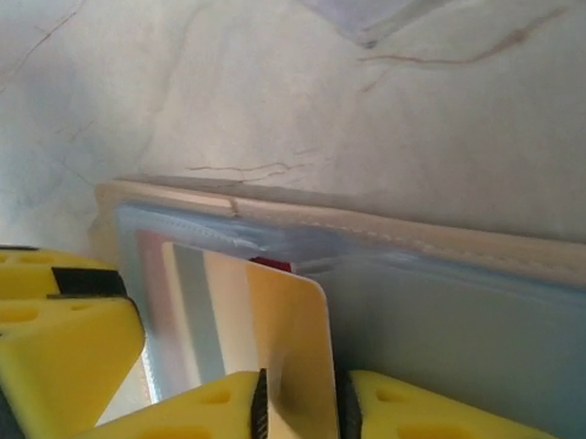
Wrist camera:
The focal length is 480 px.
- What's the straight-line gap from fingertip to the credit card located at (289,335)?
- 1.2 cm
